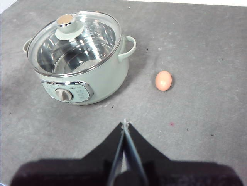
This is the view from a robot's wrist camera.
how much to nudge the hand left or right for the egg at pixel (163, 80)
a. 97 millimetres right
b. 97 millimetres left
a
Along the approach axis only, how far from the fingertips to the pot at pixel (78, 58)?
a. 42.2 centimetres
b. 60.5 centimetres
a
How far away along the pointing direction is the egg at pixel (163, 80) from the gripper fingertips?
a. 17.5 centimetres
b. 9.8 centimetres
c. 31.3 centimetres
c
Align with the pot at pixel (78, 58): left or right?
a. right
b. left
b
